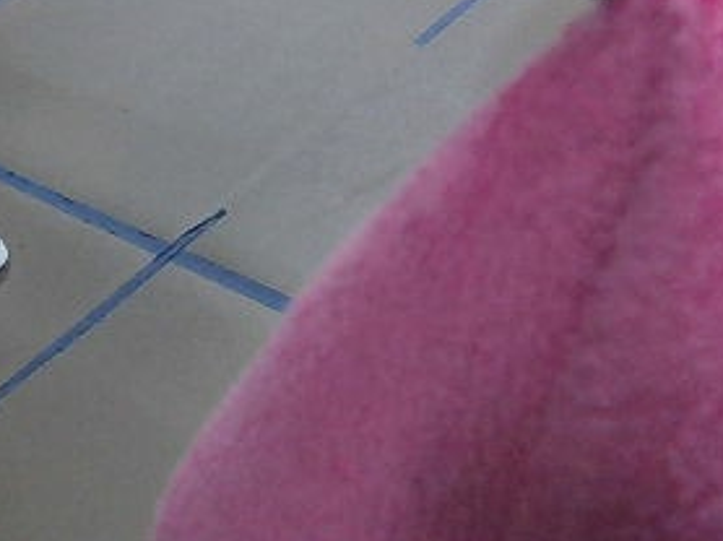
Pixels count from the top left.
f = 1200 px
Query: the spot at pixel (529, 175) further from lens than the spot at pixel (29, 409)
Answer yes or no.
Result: No
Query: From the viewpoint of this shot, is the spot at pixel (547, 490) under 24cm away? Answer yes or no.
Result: Yes
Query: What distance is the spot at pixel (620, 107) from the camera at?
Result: 10.0cm
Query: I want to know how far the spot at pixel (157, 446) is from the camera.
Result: 53.2cm
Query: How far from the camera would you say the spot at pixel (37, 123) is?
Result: 78.7cm
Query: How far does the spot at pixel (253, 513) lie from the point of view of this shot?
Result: 14.0cm
